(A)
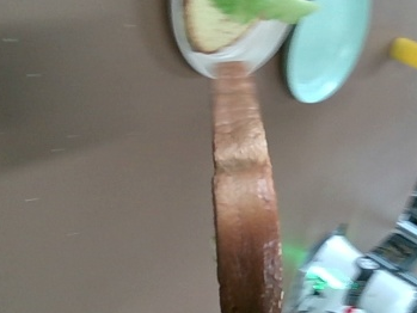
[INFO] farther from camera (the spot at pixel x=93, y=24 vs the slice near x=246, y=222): The spot at pixel x=93, y=24.
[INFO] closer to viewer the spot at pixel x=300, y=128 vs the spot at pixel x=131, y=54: The spot at pixel x=131, y=54.
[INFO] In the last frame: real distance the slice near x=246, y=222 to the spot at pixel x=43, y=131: 35.4 cm.
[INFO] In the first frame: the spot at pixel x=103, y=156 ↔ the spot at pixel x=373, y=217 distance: 114.0 cm.
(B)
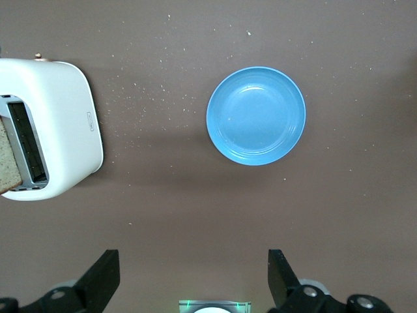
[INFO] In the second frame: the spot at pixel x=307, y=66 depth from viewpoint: 49.7 cm.
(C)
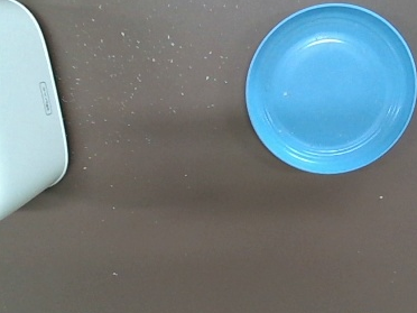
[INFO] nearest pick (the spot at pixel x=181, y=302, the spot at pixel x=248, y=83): The spot at pixel x=248, y=83.
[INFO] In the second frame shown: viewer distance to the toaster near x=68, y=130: 41.9 cm.
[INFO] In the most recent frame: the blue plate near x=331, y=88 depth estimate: 50.6 cm.
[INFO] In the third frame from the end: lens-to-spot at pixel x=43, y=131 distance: 44.7 cm.
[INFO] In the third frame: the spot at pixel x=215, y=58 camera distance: 52.1 cm.
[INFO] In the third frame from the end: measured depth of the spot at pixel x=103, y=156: 51.1 cm.
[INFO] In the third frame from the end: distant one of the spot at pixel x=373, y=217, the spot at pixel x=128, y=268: The spot at pixel x=373, y=217.
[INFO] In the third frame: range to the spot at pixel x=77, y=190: 59.2 cm.
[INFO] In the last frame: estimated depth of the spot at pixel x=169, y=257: 60.7 cm.
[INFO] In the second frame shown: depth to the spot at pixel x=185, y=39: 48.6 cm.
